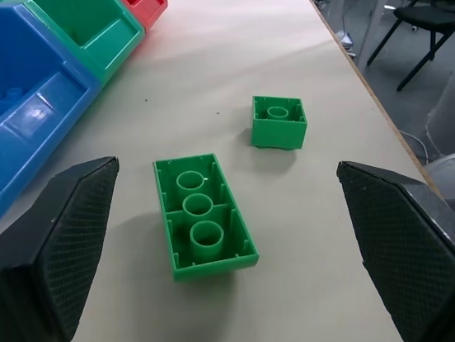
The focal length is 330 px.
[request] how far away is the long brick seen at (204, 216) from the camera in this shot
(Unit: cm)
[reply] 12.6 cm.
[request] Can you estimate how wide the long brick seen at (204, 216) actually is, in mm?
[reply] 29 mm.
